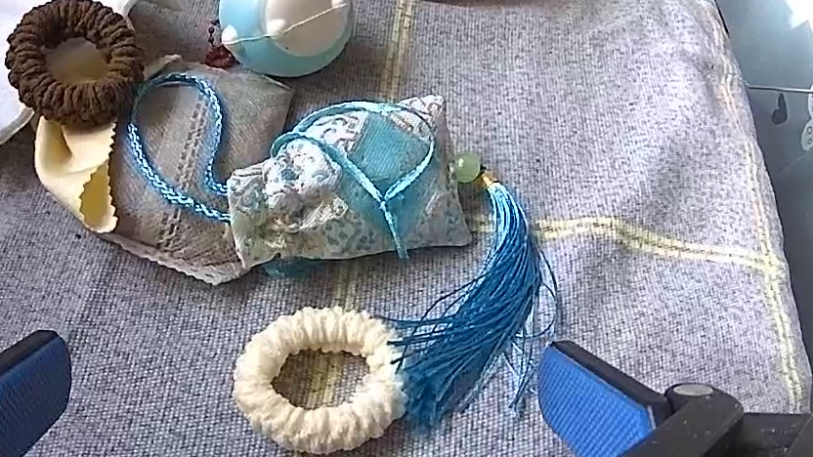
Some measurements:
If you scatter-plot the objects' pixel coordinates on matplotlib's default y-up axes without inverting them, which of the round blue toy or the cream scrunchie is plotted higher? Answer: the cream scrunchie
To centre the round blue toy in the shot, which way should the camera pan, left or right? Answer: left
